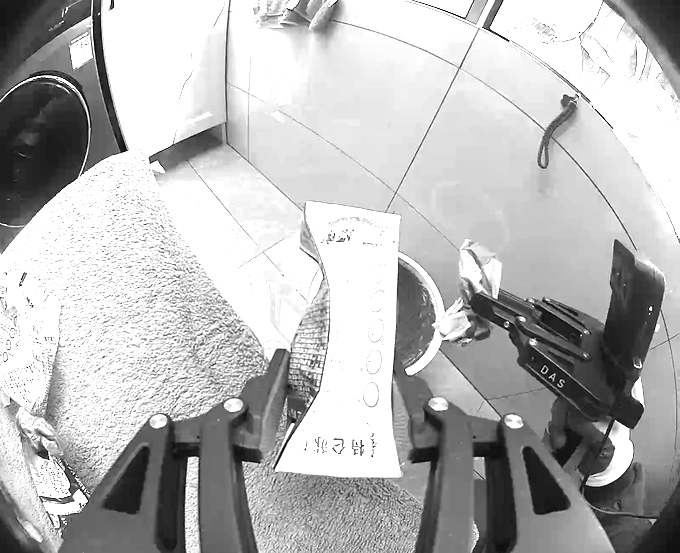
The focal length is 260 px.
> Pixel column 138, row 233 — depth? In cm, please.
approximately 18.3 centimetres
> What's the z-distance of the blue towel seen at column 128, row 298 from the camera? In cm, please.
approximately 15.9 centimetres
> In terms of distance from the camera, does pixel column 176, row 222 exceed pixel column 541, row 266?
yep
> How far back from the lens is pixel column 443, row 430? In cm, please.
approximately 6.6 centimetres
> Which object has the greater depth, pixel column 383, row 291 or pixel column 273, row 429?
pixel column 383, row 291
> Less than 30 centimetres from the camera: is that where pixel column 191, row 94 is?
nope
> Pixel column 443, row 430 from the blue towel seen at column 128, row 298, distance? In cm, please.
approximately 22.2 centimetres
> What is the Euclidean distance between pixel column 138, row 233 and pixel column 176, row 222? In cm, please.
approximately 67.0 centimetres
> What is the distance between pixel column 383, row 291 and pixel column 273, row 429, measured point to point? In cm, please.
approximately 7.2 centimetres
